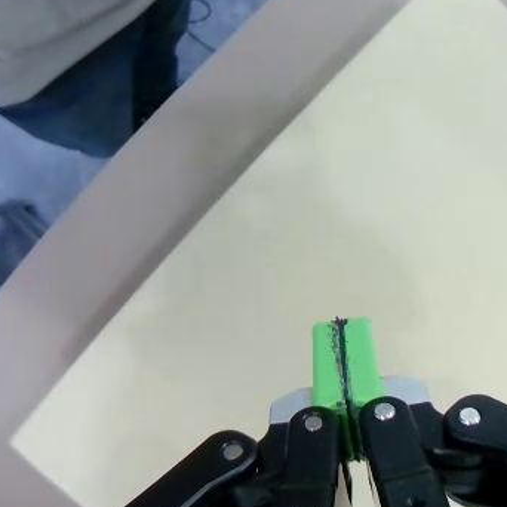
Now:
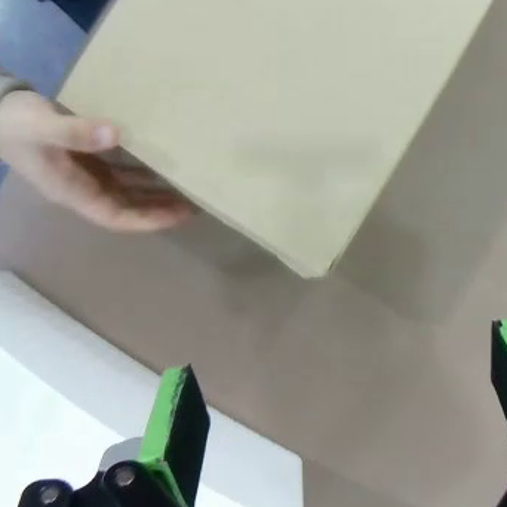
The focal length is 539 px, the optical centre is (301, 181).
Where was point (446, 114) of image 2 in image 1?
hidden
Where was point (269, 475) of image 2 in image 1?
out of view
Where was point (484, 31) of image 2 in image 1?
out of view
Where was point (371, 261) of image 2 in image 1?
out of view
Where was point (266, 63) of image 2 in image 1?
hidden
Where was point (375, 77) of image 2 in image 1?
hidden
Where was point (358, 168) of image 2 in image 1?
out of view
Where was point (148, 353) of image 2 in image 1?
out of view
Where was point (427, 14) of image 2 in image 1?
out of view
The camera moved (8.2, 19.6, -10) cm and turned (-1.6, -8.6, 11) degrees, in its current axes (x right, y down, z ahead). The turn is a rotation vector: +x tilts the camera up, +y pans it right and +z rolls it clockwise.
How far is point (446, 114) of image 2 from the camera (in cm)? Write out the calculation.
In image 1: hidden, so can't triangulate
Depth by eye ~ 44.5 cm
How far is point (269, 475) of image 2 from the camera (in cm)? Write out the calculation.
In image 1: out of view, so can't triangulate
Depth by eye ~ 37.3 cm
